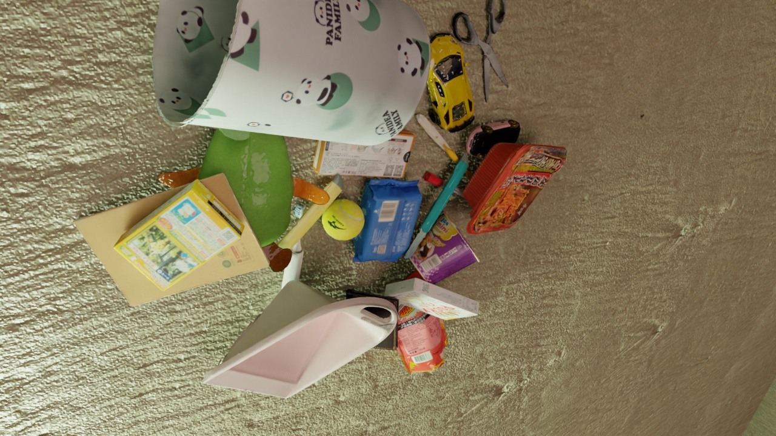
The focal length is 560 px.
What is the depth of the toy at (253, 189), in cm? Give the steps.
Edges: (161, 173), (284, 268)
Real size: about 21.1 cm
Size in the image = sqrt((284 - 161)^2 + (268 - 173)^2) = 155 px
Depth = focal length * real size / size in the image = 560 * 21.1 / 155 = 76.2 cm
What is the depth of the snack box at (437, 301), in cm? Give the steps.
Edges: (390, 283), (475, 315)
Real size: about 16.3 cm
Size in the image = sqrt((475 - 390)^2 + (315 - 283)^2) = 91 px
Depth = focal length * real size / size in the image = 560 * 16.3 / 91 = 100.3 cm
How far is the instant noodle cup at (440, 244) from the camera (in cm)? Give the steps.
Edges: (440, 214), (472, 263)
Real size: about 10.4 cm
Size in the image = sqrt((472 - 440)^2 + (263 - 214)^2) = 59 px
Depth = focal length * real size / size in the image = 560 * 10.4 / 59 = 98.7 cm
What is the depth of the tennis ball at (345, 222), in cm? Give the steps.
Edges: (321, 219), (364, 219)
Real size: about 6.8 cm
Size in the image = 364 - 321 = 43 px
Depth = focal length * real size / size in the image = 560 * 6.8 / 43 = 88.6 cm
